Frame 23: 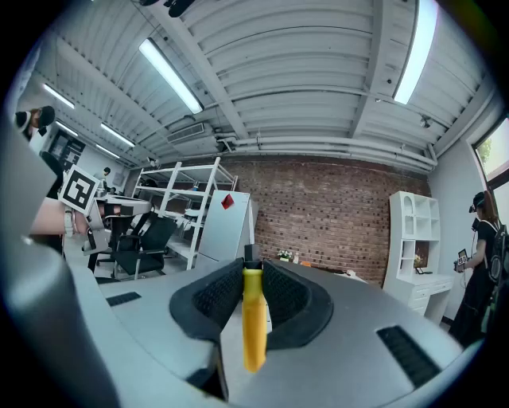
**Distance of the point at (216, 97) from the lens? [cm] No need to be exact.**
132

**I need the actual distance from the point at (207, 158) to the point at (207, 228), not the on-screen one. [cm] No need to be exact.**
197

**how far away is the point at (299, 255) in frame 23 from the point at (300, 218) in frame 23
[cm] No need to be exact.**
54

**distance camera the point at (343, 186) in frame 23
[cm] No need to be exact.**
161

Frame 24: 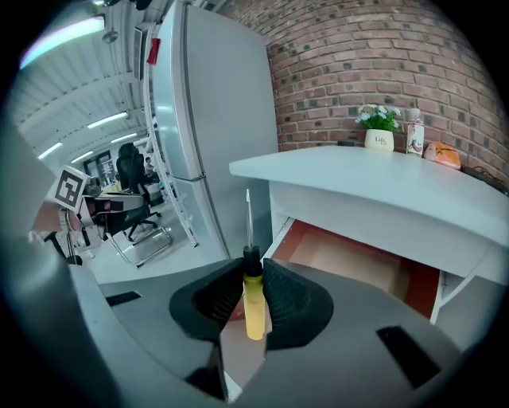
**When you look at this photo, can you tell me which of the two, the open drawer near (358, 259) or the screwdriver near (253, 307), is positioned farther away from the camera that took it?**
open drawer

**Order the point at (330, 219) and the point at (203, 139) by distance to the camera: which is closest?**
point at (330, 219)

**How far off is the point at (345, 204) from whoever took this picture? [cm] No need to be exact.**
11

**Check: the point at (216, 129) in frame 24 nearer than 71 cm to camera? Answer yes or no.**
Yes

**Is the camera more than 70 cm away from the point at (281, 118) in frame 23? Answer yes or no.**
Yes

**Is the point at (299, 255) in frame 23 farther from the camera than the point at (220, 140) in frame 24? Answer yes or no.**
Yes

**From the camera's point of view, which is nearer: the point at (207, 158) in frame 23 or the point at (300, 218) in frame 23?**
point at (300, 218) in frame 23

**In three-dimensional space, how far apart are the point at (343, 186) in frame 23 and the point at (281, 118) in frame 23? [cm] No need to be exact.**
147

